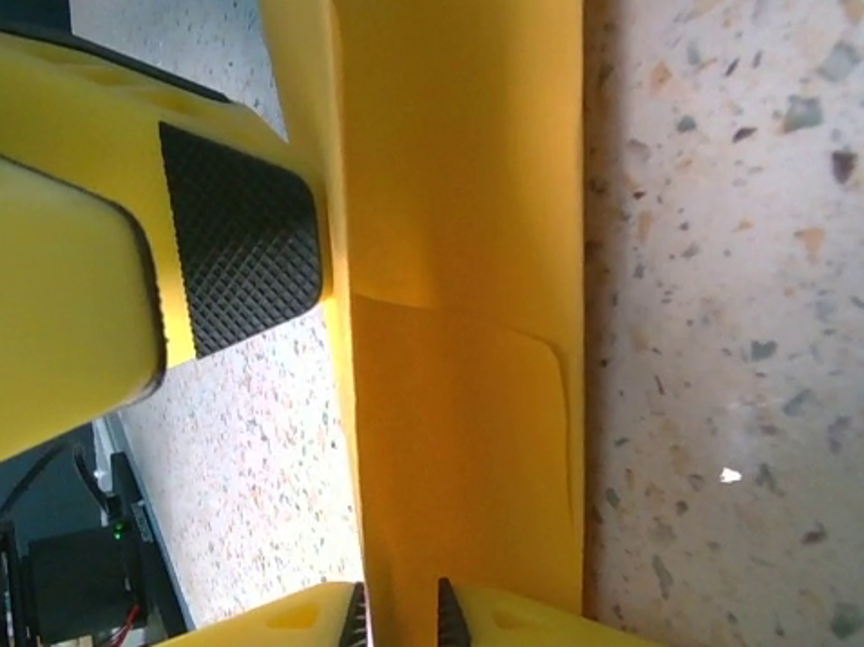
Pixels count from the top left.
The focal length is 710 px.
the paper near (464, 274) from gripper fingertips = 45 mm
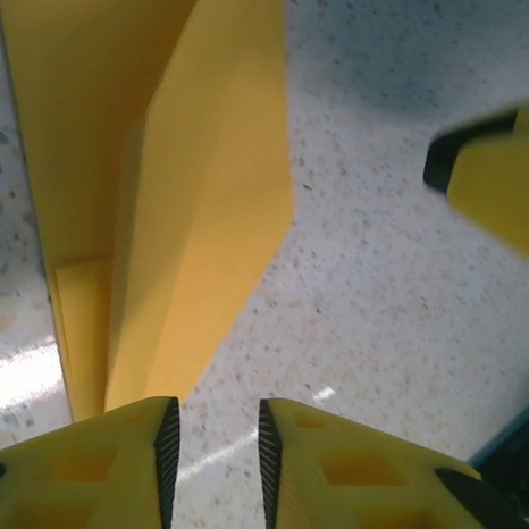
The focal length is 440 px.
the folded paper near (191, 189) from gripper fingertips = 75 mm
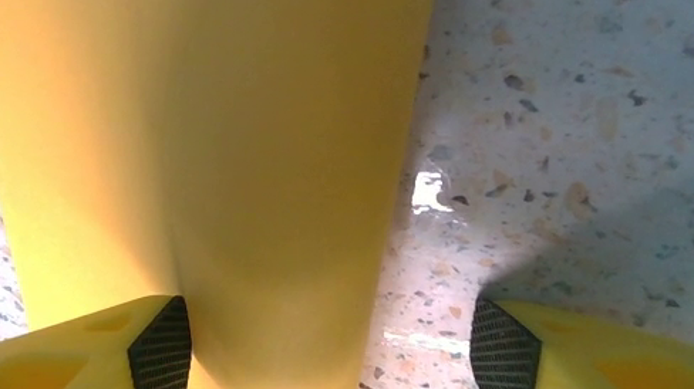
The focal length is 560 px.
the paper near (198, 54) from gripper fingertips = 49 mm
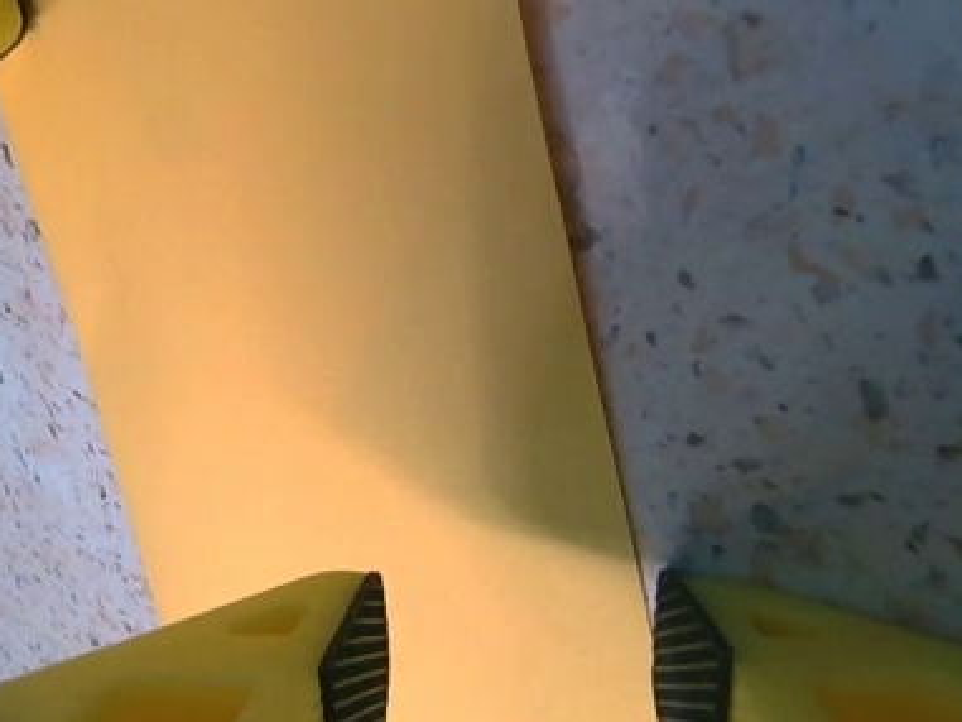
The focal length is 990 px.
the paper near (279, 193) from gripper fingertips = 51 mm
